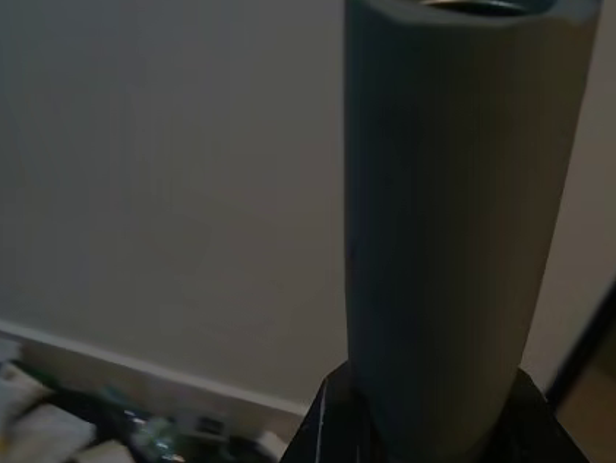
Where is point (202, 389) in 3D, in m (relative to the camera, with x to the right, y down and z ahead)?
(-0.148, 0.222, 0.851)

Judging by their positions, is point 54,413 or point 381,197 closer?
point 381,197

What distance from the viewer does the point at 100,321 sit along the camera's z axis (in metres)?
0.84

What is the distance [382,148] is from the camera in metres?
0.06

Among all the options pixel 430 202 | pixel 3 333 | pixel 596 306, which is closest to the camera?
pixel 430 202

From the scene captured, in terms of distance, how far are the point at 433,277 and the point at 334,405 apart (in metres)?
0.03

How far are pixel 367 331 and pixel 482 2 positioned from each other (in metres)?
0.04

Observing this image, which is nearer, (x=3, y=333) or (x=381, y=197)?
(x=381, y=197)

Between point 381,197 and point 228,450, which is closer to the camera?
point 381,197

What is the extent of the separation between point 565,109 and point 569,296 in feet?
2.29

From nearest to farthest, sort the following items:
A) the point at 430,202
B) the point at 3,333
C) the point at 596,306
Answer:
the point at 430,202 < the point at 596,306 < the point at 3,333

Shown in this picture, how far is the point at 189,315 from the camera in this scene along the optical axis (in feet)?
2.64

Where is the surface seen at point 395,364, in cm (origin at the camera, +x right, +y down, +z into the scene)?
(1.0, 1.6, 7.0)

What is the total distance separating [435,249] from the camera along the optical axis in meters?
0.06

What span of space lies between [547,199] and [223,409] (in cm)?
85.0

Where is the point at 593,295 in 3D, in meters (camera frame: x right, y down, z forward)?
(0.339, 0.076, 0.680)

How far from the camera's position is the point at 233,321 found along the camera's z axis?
794mm

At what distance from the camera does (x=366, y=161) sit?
0.208 ft

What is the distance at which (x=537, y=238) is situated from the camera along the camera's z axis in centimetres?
6.1

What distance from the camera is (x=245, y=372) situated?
2.733 ft

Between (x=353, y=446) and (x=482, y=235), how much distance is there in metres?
0.03

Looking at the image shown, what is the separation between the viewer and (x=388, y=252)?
6.4 cm
